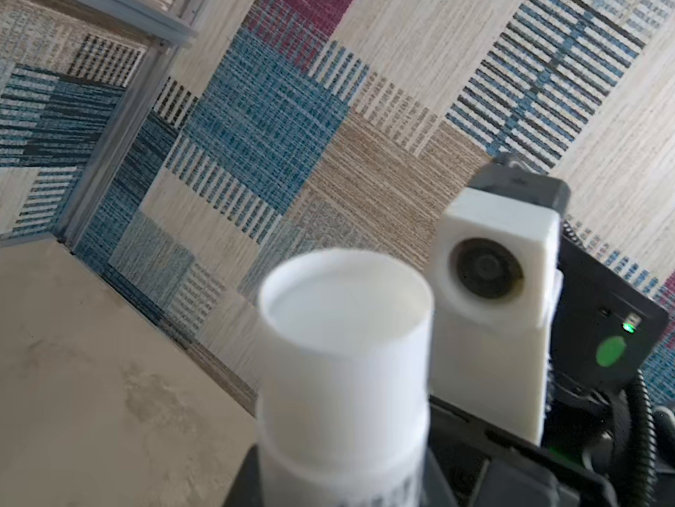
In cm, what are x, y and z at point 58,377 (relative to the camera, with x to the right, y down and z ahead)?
(-32.9, 13.4, 58.2)

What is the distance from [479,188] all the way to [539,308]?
37 mm

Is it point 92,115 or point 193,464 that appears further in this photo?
point 92,115

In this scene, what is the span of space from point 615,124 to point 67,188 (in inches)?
32.69

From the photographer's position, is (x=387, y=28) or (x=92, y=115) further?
(x=92, y=115)

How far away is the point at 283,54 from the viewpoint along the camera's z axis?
0.700 meters

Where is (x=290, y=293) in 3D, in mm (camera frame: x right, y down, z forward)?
(-7, 5, 65)

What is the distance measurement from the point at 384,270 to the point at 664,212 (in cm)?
70.5

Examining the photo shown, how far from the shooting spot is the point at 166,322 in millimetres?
833

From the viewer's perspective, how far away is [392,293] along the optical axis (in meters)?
0.064

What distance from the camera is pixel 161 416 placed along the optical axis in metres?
0.638

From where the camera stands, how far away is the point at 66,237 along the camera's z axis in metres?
0.822

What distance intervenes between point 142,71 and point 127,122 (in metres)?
0.082

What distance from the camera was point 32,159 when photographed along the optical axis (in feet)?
2.212

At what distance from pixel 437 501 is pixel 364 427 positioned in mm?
30

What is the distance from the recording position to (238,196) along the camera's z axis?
76.1 cm

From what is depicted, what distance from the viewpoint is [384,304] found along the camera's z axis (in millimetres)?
63

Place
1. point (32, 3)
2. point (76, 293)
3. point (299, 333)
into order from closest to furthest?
point (299, 333), point (32, 3), point (76, 293)

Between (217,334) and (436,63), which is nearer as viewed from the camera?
(436,63)

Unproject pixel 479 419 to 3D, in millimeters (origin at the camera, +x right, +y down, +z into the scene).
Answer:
(47, 51, 166)

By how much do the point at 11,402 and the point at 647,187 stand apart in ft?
2.607

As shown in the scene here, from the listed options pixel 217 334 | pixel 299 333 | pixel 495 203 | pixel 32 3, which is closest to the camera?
pixel 299 333

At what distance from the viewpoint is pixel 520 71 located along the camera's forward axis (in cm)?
62.8
